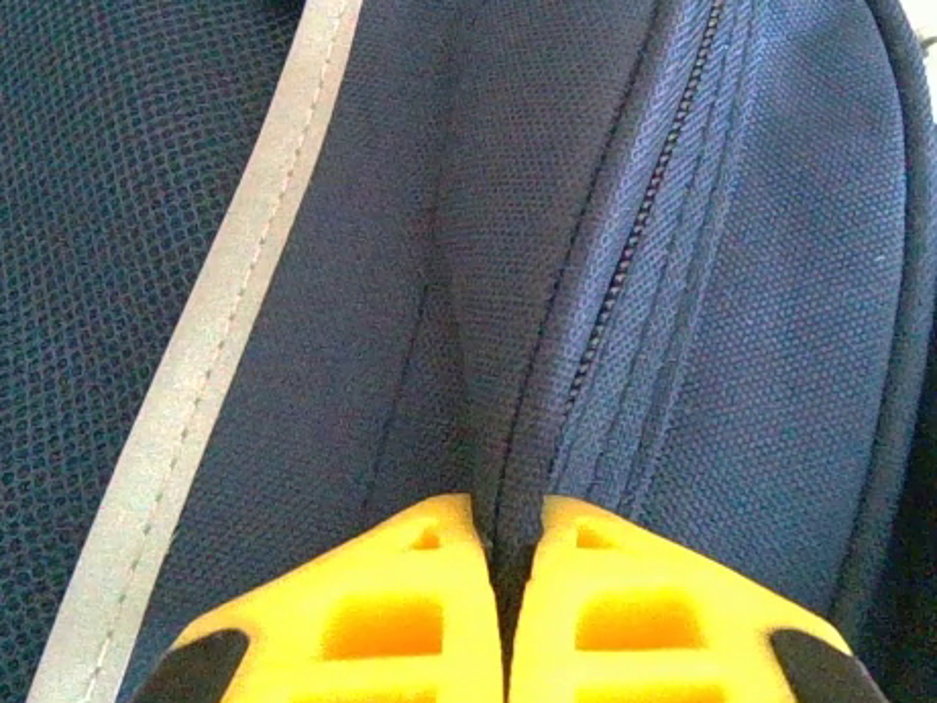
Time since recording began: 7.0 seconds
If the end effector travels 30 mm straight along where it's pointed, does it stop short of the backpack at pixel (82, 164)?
yes

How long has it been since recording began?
7.0 seconds

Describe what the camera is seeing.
The camera is looking closely at a dark blue fabric item that seems to be a bag, with a zipper on the right and a pale stitched strip beside dark mesh on the left. The yellow fingers of a gripper are at the bottom of the view, close together.

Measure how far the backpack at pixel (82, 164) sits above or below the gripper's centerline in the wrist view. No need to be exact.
28 mm up

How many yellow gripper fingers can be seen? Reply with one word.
Two

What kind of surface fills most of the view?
Dark blue woven fabric fills most of the view, with mesh on the left side.

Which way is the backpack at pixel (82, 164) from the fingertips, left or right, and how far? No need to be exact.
66 mm left

